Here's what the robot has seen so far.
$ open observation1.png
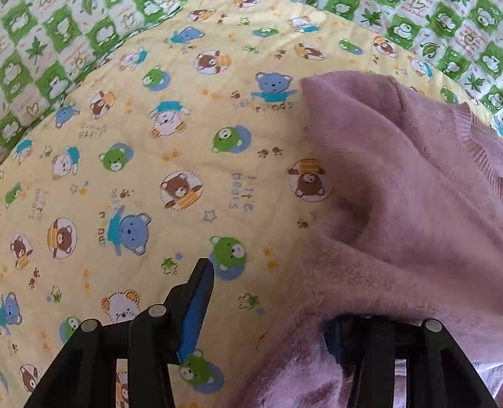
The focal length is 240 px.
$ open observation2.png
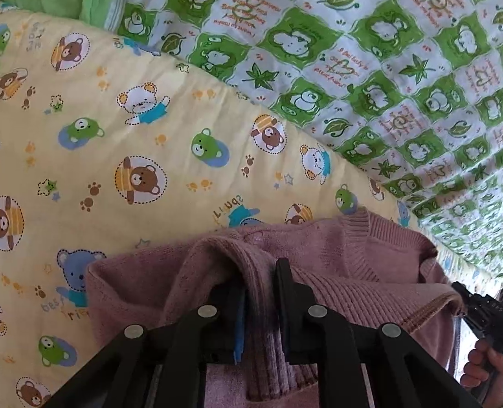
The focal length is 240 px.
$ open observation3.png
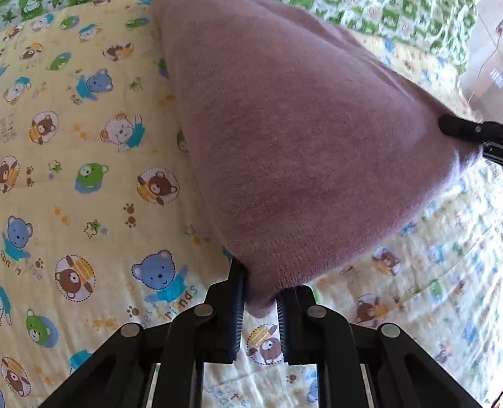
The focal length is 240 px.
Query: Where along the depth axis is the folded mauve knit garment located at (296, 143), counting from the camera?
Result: 4.8 inches.
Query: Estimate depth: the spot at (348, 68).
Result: 5.9 inches.
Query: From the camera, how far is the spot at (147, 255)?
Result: 5.8 inches.
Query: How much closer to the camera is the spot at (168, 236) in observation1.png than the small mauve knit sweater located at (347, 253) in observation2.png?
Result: 2.2 inches.
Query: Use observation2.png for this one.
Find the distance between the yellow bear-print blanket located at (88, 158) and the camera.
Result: 5.0 inches.
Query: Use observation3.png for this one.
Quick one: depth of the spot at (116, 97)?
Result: 6.8 inches.
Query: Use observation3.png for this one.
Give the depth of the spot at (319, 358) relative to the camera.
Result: 2.4 inches.
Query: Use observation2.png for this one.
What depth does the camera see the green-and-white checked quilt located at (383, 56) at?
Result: 5.5 inches.
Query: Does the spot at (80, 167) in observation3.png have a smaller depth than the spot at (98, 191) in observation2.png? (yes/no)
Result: No.
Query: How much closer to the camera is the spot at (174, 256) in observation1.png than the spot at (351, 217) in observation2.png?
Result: 2.9 inches.
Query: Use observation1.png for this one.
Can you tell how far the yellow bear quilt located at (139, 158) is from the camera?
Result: 6.3 inches.
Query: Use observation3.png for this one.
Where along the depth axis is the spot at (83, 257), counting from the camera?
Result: 5.3 inches.
